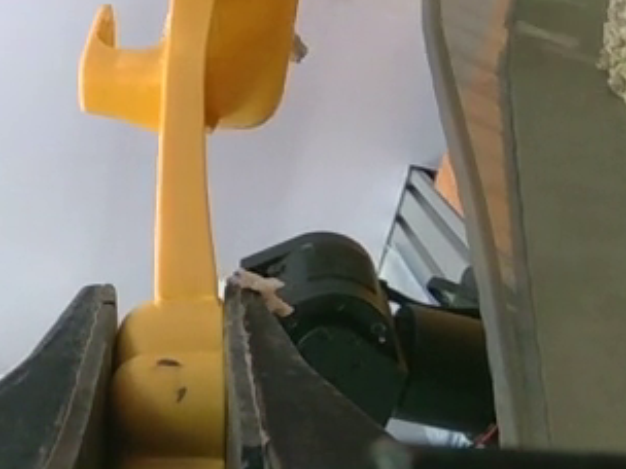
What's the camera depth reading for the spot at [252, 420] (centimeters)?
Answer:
Looks like 8.9 centimetres.
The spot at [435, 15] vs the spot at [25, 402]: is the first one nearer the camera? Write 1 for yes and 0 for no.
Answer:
0
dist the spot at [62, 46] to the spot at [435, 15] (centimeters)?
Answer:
roughly 40.0 centimetres
